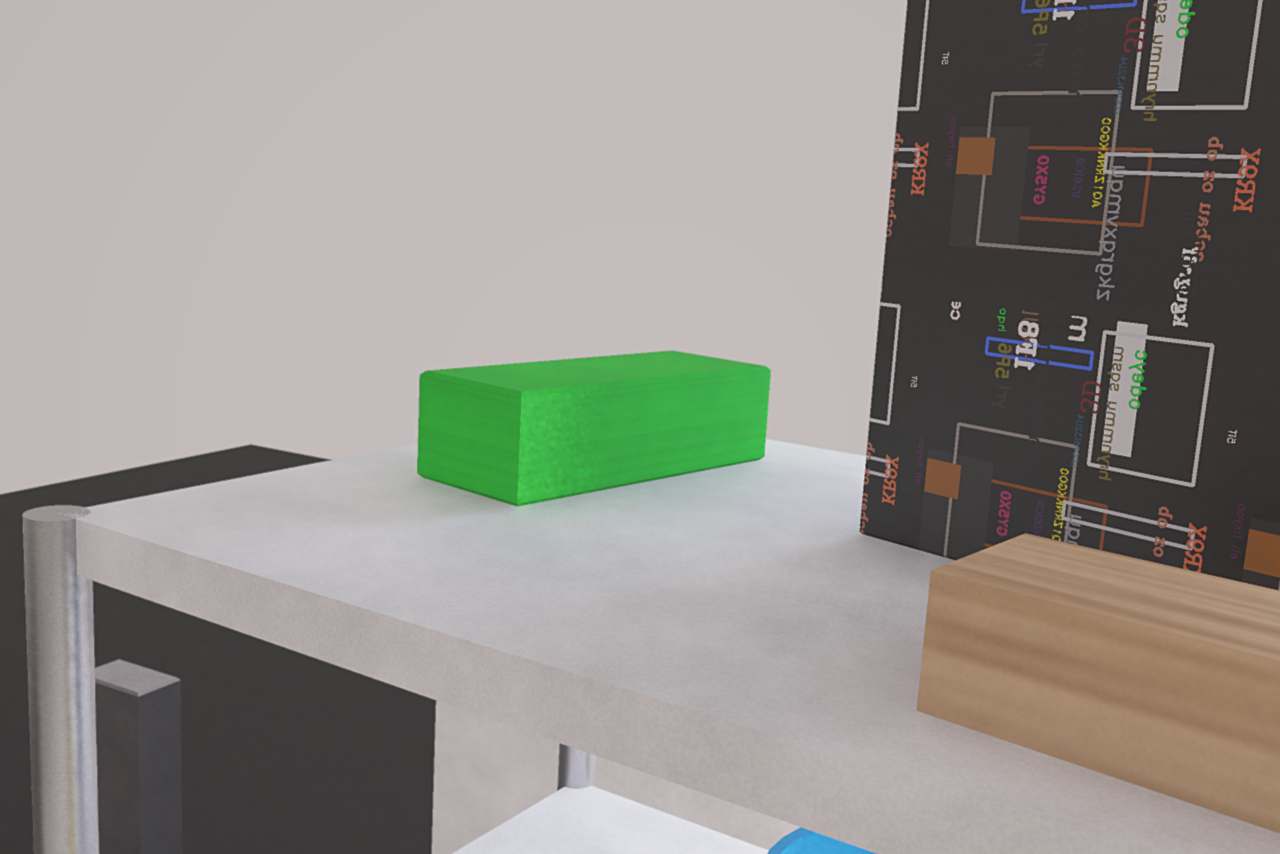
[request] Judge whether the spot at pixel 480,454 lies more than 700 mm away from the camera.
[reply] no
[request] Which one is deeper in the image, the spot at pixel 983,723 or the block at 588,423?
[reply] That would be the block at 588,423.
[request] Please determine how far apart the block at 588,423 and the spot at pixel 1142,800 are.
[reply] About 195 mm.
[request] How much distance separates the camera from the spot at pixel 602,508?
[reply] 345 mm.
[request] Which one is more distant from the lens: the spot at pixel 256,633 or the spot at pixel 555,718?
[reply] Farther: the spot at pixel 256,633
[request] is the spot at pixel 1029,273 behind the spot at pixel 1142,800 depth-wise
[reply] yes
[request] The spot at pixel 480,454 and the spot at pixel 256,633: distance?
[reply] Just about 91 mm.
